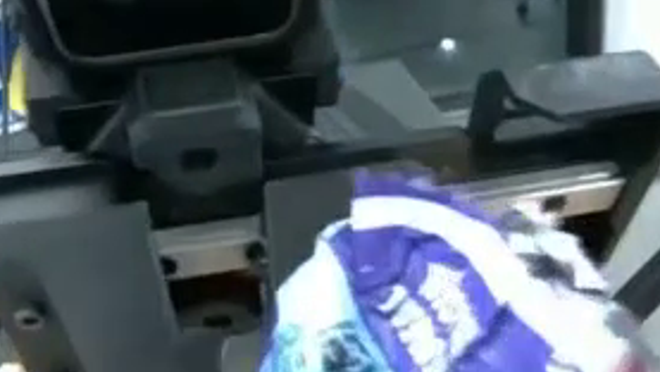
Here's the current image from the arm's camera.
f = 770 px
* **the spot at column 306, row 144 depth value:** 162 millimetres
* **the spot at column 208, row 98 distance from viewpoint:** 143 millimetres
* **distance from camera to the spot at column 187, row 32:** 142 millimetres
